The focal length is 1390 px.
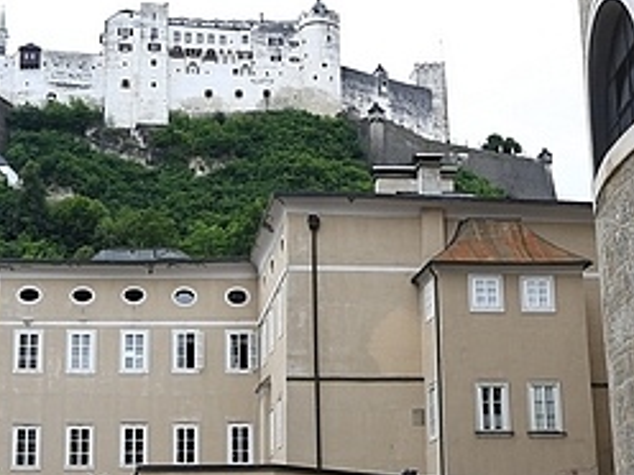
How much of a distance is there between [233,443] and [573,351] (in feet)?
48.6

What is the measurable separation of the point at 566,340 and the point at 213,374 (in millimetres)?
15106

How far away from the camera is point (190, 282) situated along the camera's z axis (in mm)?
48546

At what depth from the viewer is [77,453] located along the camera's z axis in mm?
46985

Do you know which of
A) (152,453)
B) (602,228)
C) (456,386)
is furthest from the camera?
(152,453)

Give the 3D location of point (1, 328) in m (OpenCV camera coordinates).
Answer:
(-10.97, 3.16, 47.70)

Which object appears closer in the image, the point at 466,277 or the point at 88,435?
the point at 466,277

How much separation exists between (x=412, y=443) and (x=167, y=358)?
12.0 m

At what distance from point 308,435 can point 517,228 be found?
8.22 meters

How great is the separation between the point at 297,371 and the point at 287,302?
2.03 m

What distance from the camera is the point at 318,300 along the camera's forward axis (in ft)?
130

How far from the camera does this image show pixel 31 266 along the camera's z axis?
48261 millimetres

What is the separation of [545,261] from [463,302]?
240cm

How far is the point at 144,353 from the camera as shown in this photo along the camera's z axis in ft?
157

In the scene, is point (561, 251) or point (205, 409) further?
point (205, 409)

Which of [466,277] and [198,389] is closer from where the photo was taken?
[466,277]

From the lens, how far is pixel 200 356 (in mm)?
48031

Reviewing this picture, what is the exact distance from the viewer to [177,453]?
47.2m

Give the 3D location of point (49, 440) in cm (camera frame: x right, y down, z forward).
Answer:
(-913, 694, 4702)

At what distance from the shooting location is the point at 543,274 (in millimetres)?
36951

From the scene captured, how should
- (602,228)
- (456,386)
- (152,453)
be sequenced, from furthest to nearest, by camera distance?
(152,453) > (456,386) > (602,228)

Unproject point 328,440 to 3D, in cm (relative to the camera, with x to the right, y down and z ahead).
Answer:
(31, 569, 3894)

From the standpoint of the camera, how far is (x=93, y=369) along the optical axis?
4769 centimetres
